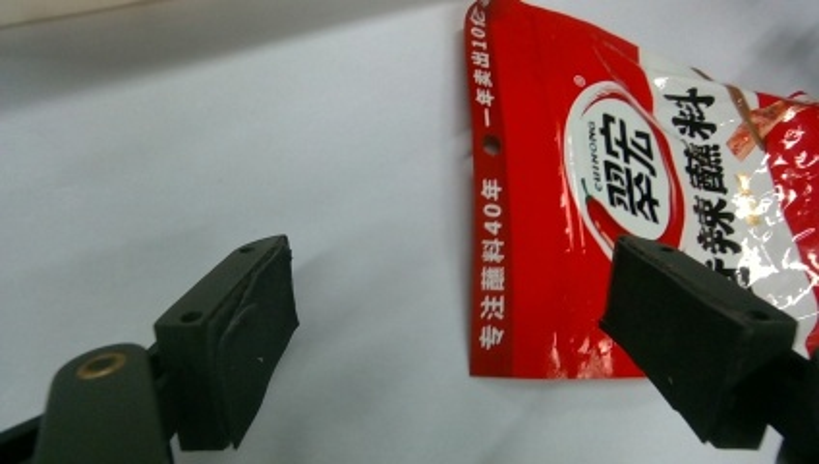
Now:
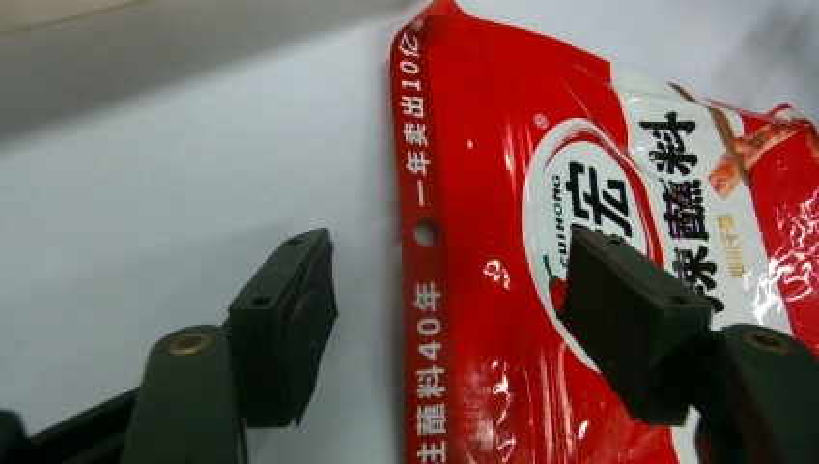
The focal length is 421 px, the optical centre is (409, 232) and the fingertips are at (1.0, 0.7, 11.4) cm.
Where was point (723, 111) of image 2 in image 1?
[739, 88]
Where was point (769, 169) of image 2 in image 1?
[782, 136]
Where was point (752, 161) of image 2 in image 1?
[766, 130]
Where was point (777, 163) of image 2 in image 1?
[789, 132]
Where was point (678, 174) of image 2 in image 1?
[699, 139]
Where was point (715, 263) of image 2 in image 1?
[733, 214]
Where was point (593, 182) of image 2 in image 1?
[623, 131]
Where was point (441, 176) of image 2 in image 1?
[502, 110]
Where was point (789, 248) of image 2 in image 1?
[802, 203]
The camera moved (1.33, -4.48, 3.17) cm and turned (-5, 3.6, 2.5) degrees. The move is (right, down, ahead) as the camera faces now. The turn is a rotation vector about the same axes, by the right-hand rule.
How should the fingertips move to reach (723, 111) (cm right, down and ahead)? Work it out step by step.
Match in image 1: (739, 88)
Lens distortion: small
Without the rotation = (739, 88) rotated by (5, -3.6, -2.5) degrees = (702, 40)
Disparity in y = 40 - 111 = -71 px
Pixels from centre = 40 - 232 = -192 px
Depth = (focal length · move down - pixels from centre · move ahead) / disparity = (421 · (-4.48) - (-192) · 3.17) / (-71) = (-1886.08 - (-608.64)) / (-71) = -1277.44 / (-71) = 18.0 cm
Right of the camera ≈ 13.6 cm
Down from the camera ≈ -5.2 cm
From the fingertips = (right, down, depth) - fingertips = (13.6, -5.2, 18.0) - (1.0, 0.7, 11.4) = (12.6, -5.9, 6.6) cm
Would the fingertips close on that exact spot? no
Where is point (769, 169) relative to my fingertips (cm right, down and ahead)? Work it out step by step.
Match in image 1: (782, 136)
Lens distortion: small
Without the rotation = (782, 136) rotated by (5, -3.6, -2.5) degrees = (741, 87)
Disparity in y = 87 - 169 = -82 px
Pixels from centre = 87 - 232 = -145 px
Depth = (focal length · move down - pixels from centre · move ahead) / disparity = (421 · (-4.48) - (-145) · 3.17) / (-82) = (-1886.08 - (-459.65)) / (-82) = -1426.43 / (-82) = 17.4 cm
Right of the camera ≈ 15.1 cm
Down from the camera ≈ -2.6 cm
From the fingertips = (right, down, depth) - fingertips = (15.1, -2.6, 17.4) - (1.0, 0.7, 11.4) = (14.1, -3.3, 6.0) cm
Would the fingertips close on that exact spot? no
